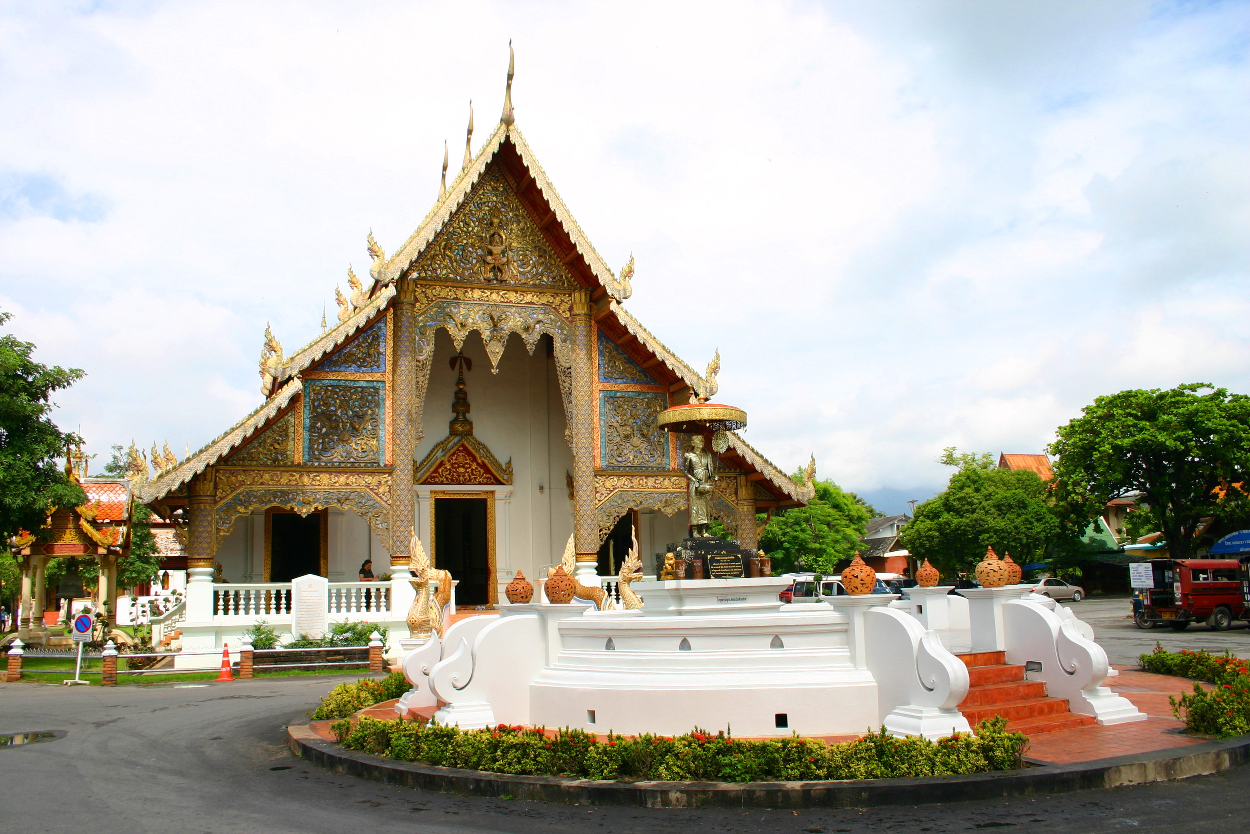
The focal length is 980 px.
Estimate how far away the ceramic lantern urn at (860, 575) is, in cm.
692.2
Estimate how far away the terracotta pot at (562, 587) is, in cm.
761.3
